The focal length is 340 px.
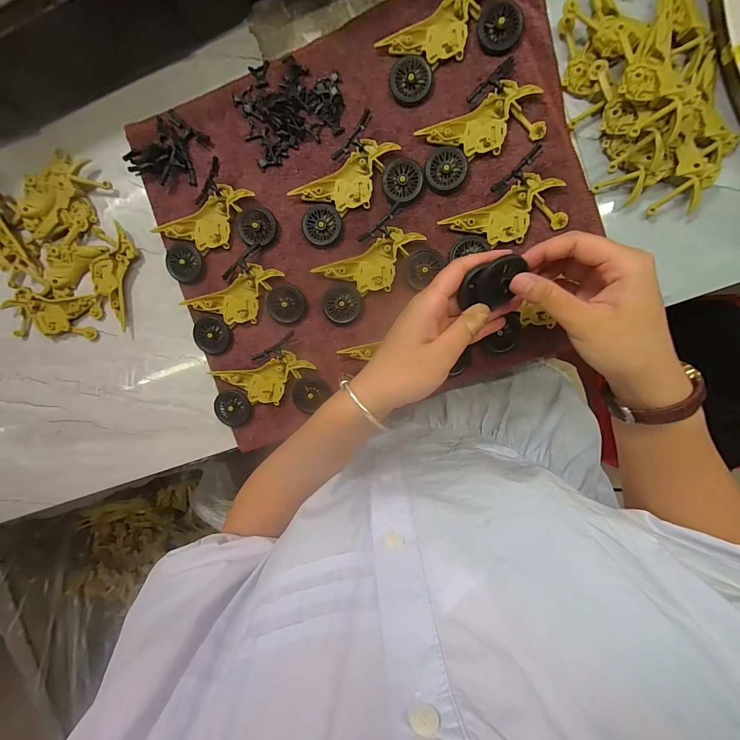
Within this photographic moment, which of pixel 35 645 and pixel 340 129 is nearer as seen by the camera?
pixel 340 129

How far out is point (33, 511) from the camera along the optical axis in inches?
15.42

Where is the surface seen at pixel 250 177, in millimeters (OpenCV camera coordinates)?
(-115, -185, 326)

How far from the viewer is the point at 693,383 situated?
224mm

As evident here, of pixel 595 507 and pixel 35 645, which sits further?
pixel 35 645

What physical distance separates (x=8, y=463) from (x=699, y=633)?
2.029 feet

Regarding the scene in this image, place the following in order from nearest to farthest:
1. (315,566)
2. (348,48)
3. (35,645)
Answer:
(315,566) < (348,48) < (35,645)

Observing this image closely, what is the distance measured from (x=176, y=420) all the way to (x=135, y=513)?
1.352ft

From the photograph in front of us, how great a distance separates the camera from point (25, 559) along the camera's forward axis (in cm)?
53.9

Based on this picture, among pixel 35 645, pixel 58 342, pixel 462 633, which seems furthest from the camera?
pixel 35 645

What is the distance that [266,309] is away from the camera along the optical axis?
0.334m

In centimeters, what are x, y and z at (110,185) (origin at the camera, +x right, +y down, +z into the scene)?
(-26.0, -18.5, 33.9)

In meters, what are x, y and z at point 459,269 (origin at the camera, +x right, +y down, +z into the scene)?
(0.062, -0.070, 0.234)

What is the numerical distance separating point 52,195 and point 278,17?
11.17 inches

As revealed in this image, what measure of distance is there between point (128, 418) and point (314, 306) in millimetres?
241

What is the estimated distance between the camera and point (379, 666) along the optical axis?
154mm

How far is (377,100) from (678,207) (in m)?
0.284

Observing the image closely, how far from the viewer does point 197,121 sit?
1.063 feet

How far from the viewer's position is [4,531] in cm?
51.8

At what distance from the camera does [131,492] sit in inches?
24.52

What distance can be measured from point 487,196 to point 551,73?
0.374ft

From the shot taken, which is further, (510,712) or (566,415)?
(566,415)

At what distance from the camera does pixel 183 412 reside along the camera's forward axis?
1.177 ft
